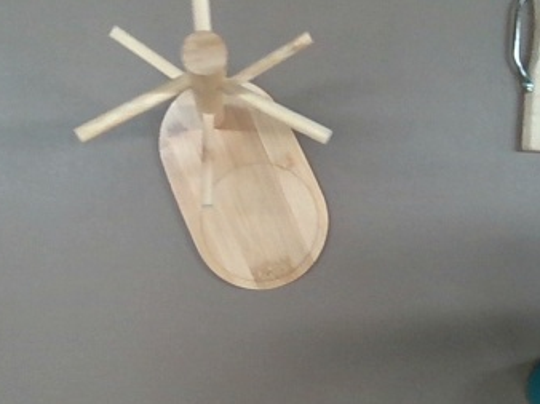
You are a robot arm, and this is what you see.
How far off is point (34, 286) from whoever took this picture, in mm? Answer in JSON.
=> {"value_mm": 620}
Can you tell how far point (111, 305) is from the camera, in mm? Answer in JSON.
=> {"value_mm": 628}
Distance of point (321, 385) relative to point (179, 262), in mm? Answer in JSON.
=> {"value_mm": 200}
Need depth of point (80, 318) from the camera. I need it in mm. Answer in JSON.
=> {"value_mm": 625}
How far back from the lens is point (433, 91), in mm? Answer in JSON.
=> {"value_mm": 654}
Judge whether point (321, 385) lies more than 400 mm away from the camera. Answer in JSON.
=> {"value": true}
